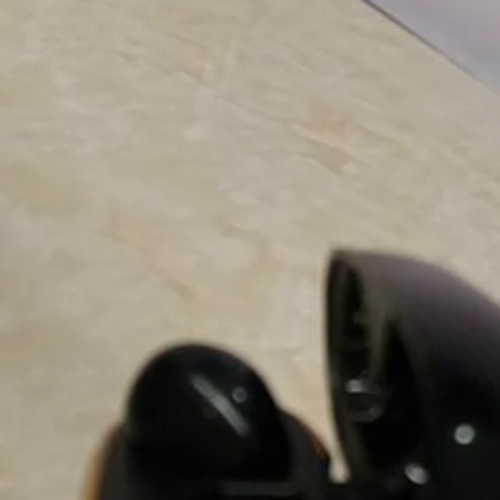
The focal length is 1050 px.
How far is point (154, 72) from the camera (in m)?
0.656
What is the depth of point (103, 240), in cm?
49.5
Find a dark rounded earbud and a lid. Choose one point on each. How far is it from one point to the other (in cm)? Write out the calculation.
Dark rounded earbud: at (205, 417), depth ≈ 9.8 cm
Lid: at (447, 396), depth ≈ 8.1 cm
Difference across the image ≈ 2.0 cm
Depth difference = 9.8 − 8.1 = 1.7 cm
Total distance = √(difference across the image² + depth difference²) = √(2.0² + 1.7²) = 2.6 cm
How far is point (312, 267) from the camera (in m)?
0.510
